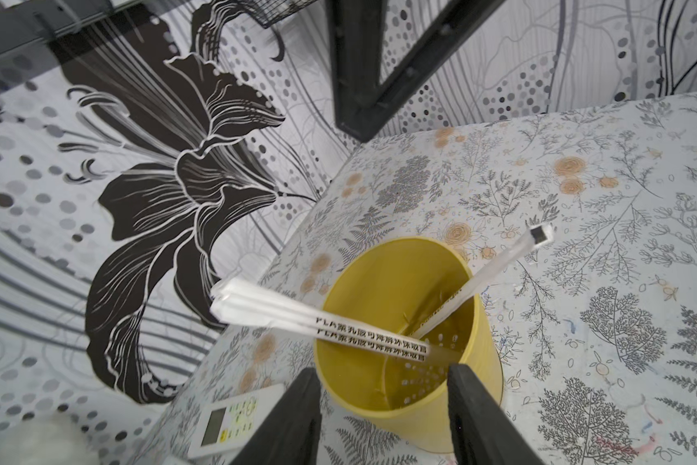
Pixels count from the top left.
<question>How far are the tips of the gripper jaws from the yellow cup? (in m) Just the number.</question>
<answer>0.150</answer>
